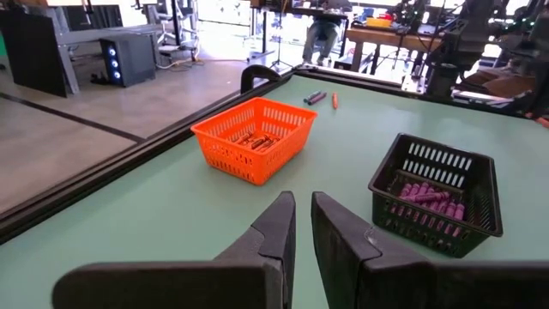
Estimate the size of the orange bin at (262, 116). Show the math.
True size ≈ 17.1 cm
Edges: (208, 163), (315, 115)
Size in pixels = √((315 − 208)² + (163 − 115)²) = 117 px
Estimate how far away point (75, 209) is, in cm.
30.0
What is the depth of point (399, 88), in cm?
70.7
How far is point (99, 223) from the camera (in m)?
0.284
